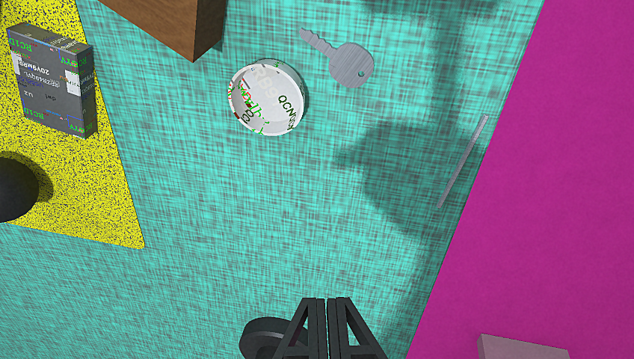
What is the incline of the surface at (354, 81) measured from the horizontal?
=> 0 degrees.
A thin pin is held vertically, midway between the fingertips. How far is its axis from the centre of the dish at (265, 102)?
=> 66 millimetres.
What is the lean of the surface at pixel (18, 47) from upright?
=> 90 degrees.
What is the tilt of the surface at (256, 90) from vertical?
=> 90 degrees.
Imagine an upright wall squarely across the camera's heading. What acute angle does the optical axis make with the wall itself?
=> 38 degrees.
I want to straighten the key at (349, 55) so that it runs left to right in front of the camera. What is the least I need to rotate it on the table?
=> 33 degrees.
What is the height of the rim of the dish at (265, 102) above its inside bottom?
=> 13 millimetres.
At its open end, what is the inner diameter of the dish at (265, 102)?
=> 46 millimetres.
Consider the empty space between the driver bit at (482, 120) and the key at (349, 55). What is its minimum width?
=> 76 millimetres.
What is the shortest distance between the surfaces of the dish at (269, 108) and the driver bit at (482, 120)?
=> 112 millimetres.
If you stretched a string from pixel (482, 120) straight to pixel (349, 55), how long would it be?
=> 94 millimetres.
